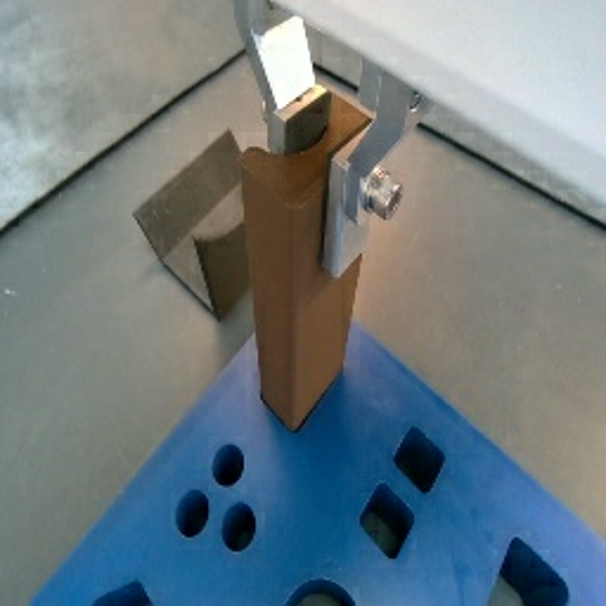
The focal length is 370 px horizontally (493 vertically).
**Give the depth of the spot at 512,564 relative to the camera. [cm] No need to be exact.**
It's roughly 21 centimetres from the lens.

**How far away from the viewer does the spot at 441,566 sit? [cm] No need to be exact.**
Roughly 19 centimetres from the viewpoint.

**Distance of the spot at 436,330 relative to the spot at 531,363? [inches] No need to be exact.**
Somewhere around 3 inches.

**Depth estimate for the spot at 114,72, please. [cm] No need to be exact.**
43 centimetres from the camera.

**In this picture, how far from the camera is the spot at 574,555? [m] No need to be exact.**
Approximately 0.19 metres.

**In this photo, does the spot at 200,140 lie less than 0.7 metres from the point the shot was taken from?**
Yes

